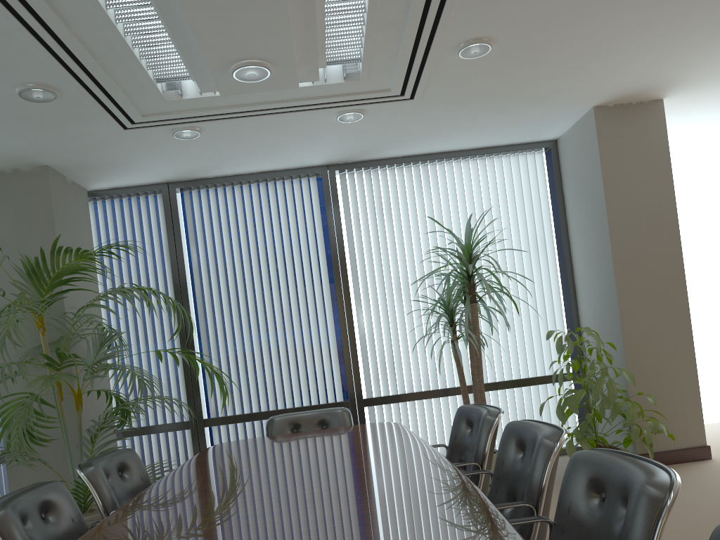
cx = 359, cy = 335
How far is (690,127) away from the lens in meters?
6.16

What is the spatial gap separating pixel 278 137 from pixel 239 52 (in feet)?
6.13

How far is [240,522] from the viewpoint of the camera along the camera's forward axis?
221 cm

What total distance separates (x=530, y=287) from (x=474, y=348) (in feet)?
4.33

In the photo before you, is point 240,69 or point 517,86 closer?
point 240,69

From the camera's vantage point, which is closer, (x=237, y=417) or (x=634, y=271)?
(x=634, y=271)

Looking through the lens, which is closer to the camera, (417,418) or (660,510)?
(660,510)

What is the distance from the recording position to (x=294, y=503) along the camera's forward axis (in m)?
2.37

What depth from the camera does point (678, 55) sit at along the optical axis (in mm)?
4314

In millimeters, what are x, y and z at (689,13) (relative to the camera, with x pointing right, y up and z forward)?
(1965, 1926, 3698)

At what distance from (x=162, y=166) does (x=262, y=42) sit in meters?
2.63

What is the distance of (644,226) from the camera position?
5.18 metres

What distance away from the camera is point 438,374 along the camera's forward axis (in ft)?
19.9

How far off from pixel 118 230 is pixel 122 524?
422cm

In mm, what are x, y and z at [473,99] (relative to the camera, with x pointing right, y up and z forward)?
(856, 1784, 4677)

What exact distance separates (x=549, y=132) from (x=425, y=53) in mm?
2398

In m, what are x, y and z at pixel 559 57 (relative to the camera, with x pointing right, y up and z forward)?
(1.32, 1.85, 4.11)

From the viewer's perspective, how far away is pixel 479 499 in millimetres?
2131

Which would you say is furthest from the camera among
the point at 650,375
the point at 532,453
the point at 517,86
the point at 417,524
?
the point at 650,375

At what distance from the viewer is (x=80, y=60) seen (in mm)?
3348

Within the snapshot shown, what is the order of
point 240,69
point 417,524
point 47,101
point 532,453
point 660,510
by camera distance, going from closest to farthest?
point 660,510, point 417,524, point 532,453, point 240,69, point 47,101

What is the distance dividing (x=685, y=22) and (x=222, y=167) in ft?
12.2

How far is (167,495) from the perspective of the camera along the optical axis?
2.81 m
